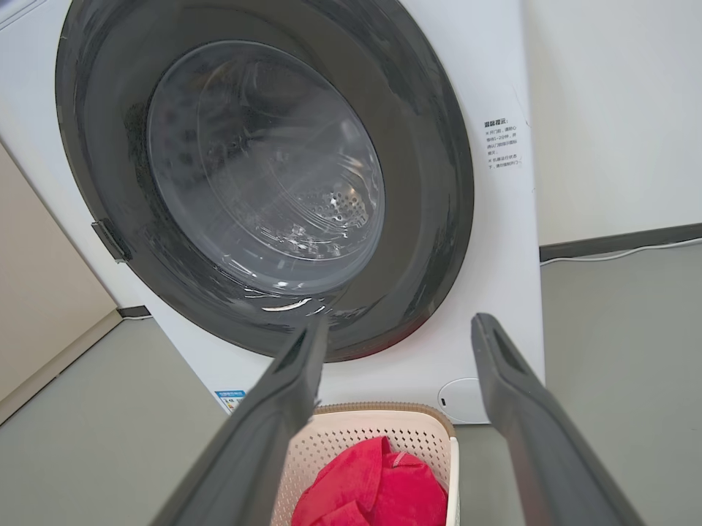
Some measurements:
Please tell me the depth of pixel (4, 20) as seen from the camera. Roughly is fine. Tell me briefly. Depth: 43 centimetres.
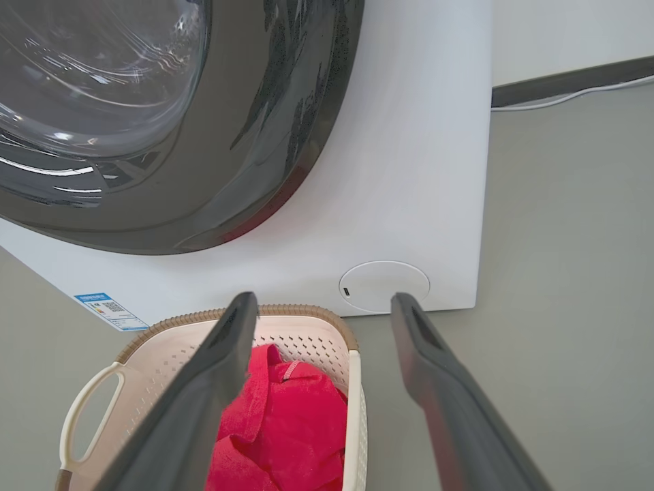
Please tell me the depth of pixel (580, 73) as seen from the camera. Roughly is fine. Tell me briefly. Depth: 66 centimetres.
